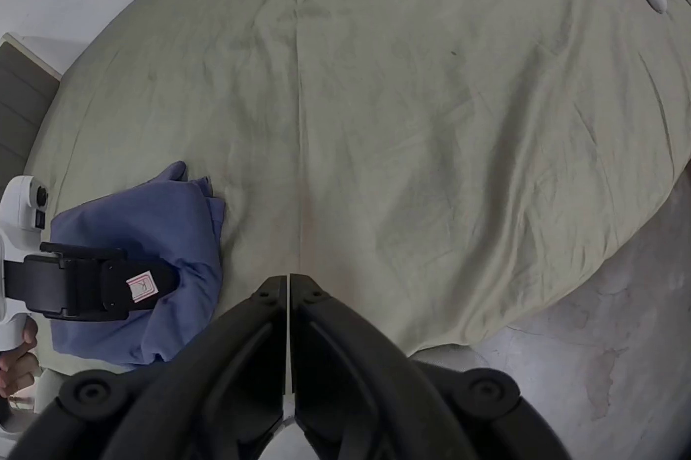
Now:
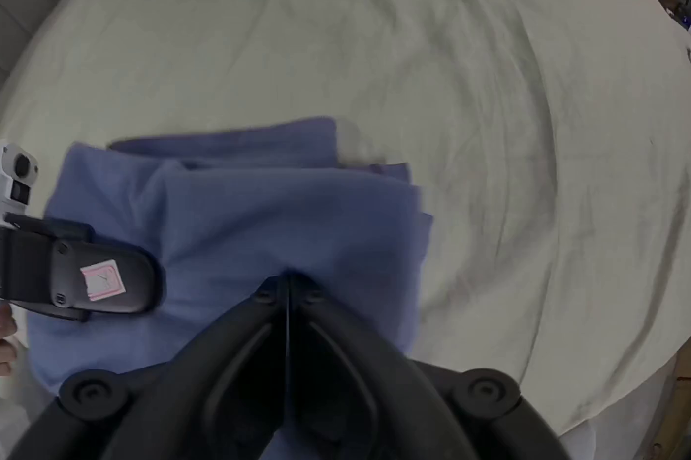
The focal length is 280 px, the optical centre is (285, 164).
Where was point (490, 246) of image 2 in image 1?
[257, 206]
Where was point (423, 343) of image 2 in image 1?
[228, 276]
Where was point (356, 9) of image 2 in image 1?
[194, 88]
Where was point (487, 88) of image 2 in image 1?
[259, 106]
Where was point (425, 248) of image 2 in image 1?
[219, 218]
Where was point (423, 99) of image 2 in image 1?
[220, 132]
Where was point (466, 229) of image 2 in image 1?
[241, 200]
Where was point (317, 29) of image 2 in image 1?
[174, 112]
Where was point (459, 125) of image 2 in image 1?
[238, 139]
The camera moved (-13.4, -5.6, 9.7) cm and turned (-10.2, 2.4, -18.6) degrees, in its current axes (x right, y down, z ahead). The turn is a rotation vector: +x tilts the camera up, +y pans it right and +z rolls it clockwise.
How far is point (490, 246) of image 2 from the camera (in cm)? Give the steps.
Same point in image 1: (257, 206)
Lens distortion: too large to triangulate
Estimated depth ≈ 11.1 cm
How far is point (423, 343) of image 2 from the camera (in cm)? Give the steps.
Same point in image 1: (228, 276)
Lens distortion: too large to triangulate
Estimated depth ≈ 10.4 cm
